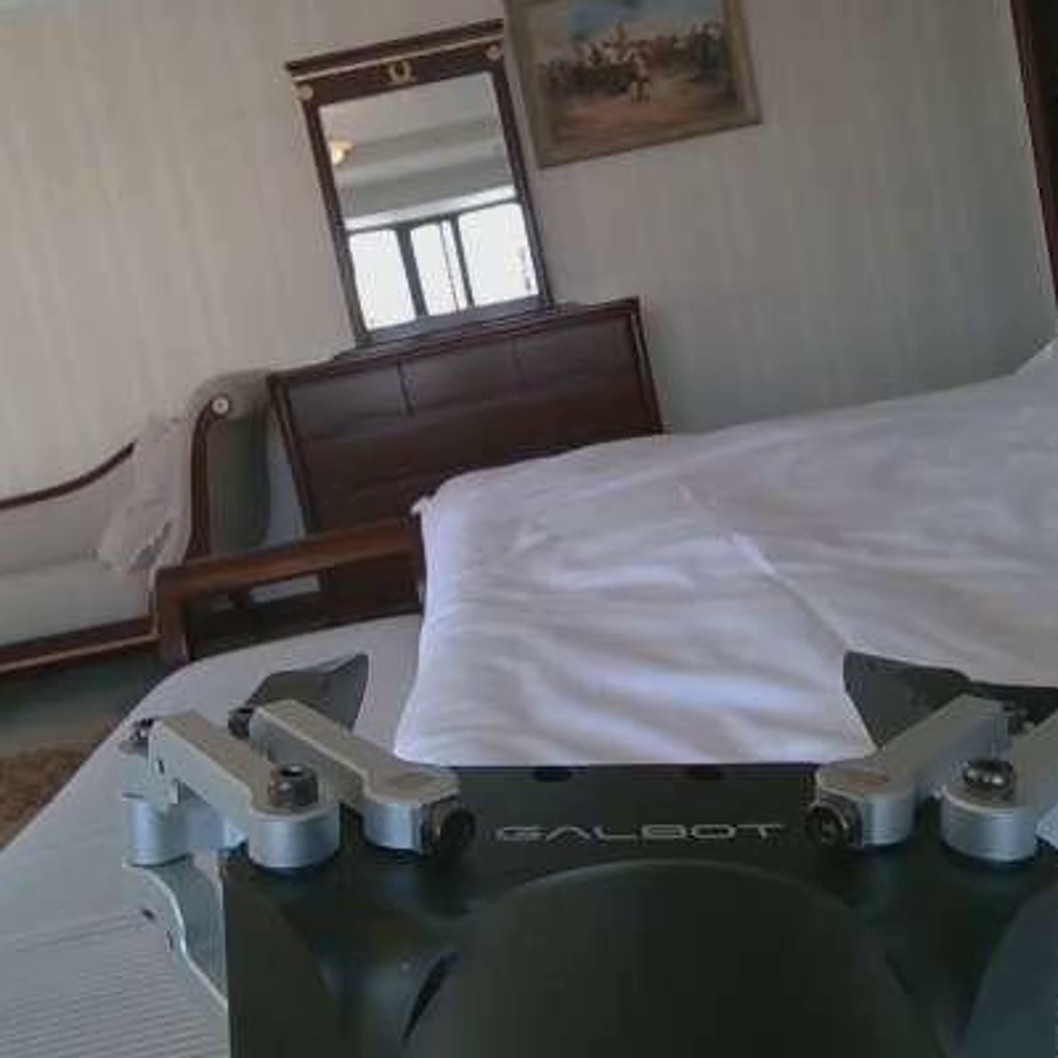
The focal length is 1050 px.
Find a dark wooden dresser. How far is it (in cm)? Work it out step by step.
Location: (396, 420)
Opposite edges: (289, 455), (647, 365)
Size in the image = sqrt((647 - 289)**2 + (455 - 365)**2) = 369 px
Physical size ~ 112.8 cm
Distance = focal length * physical size / size in the image = 1050 * 112.8 / 369 = 321.0 cm
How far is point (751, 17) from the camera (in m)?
3.650
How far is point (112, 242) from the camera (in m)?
3.577
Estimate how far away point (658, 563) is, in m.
0.951
